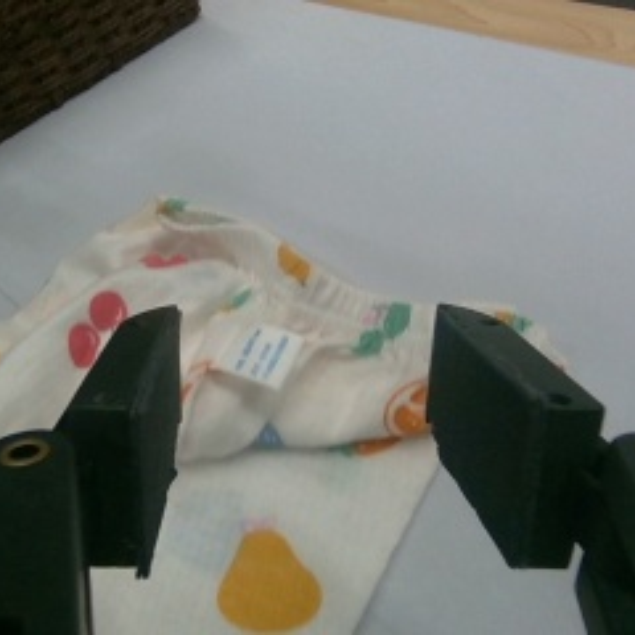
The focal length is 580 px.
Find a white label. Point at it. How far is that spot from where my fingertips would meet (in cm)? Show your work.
Where the fingertips would meet: at (298, 360), depth ≈ 11.2 cm
White label: at (260, 358), depth ≈ 19.1 cm
Ahead = object depth − fingertip depth = 19.1 − 11.2 = 7.9 cm
Right of the fingertips ≈ -0.6 cm
Down from the fingertips ≈ 0.5 cm
Total distance = √(ahead² + right² + down²) = √(7.9² + (-0.6)² + 0.5²) = 7.9 cm
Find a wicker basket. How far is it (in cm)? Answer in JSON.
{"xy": [6, 56], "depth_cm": 34.4}
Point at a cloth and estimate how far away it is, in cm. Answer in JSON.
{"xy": [305, 456], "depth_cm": 20.1}
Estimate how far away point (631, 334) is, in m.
0.205
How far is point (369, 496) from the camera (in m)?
0.188
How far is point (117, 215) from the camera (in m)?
0.301
